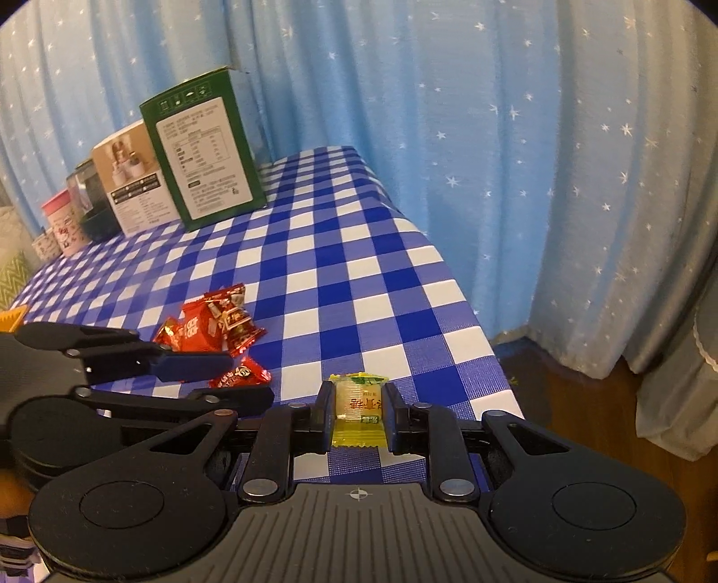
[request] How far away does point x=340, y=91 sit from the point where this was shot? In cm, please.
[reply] 60.1 centimeters
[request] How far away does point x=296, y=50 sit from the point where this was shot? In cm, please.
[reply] 48.5 centimeters
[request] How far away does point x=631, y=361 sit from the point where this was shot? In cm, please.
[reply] 89.2 centimeters
